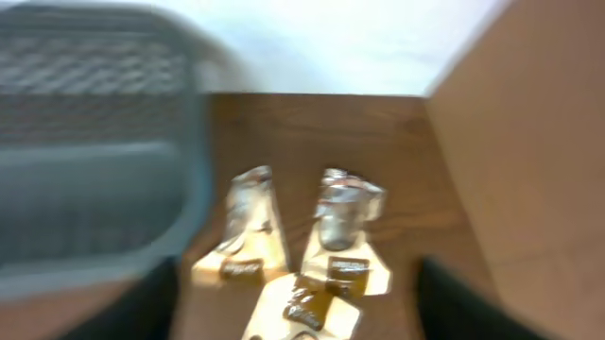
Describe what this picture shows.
A blurry view of a few small packet-like items with pale and brown parts on a brown surface, with a grey bin-like object to the left and a tan panel to the right.
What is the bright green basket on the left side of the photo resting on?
The basket-like object there is grey, not bright green; it's on a brown surface.
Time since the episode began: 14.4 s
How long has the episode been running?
14.4 s
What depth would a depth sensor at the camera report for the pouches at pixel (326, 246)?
0.549 metres.
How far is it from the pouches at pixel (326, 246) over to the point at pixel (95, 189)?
0.409 metres.
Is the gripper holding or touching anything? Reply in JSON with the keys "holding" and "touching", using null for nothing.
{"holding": null, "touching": null}
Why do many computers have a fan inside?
A fan moves air over the hot parts to keep them cool.
